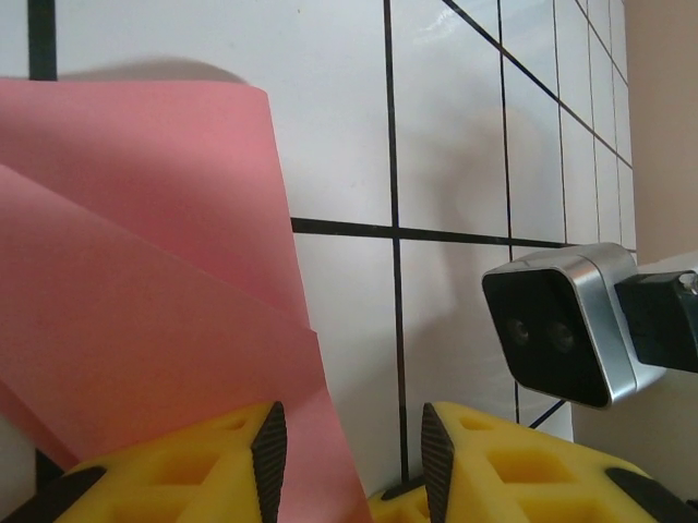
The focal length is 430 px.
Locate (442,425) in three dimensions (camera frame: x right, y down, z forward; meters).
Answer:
(0.017, 0.029, 0.077)

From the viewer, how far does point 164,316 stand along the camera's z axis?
0.08 meters

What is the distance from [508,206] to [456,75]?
7.3 cm

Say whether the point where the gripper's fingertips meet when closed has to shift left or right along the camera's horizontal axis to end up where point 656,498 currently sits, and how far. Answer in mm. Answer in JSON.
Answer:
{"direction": "right", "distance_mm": 39}

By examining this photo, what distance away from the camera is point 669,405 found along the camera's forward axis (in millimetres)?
121

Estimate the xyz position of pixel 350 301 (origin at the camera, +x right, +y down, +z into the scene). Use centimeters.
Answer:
(0.1, 1.1, 12.7)

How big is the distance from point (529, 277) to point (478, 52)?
0.13 m

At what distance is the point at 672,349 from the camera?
10.5 centimetres

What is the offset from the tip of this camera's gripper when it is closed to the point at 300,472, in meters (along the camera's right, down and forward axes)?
(-0.013, 0.018, 0.013)

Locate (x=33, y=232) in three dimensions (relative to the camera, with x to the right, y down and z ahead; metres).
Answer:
(-0.048, -0.005, 0.066)

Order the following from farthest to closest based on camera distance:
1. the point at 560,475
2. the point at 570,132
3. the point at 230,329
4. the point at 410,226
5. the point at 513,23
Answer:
the point at 570,132 → the point at 513,23 → the point at 410,226 → the point at 230,329 → the point at 560,475

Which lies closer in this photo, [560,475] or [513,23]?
[560,475]

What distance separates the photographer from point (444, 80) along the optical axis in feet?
0.57

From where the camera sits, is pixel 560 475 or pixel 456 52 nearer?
pixel 560 475

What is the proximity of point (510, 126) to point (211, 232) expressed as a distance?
0.19m

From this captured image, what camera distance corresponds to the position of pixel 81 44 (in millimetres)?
76

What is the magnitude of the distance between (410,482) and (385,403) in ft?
0.09

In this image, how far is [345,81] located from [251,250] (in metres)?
0.06

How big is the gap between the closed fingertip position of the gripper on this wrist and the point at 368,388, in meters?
0.04

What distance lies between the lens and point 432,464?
8.4 centimetres

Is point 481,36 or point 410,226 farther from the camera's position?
point 481,36

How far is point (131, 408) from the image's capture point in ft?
0.24

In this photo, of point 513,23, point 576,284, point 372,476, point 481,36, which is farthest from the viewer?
point 513,23

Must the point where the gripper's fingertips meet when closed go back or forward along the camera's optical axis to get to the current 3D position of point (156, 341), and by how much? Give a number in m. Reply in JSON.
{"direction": "back", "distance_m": 0.017}

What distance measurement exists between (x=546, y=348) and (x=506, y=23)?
0.19 m

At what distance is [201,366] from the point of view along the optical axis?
82 millimetres

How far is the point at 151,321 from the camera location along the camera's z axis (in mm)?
76
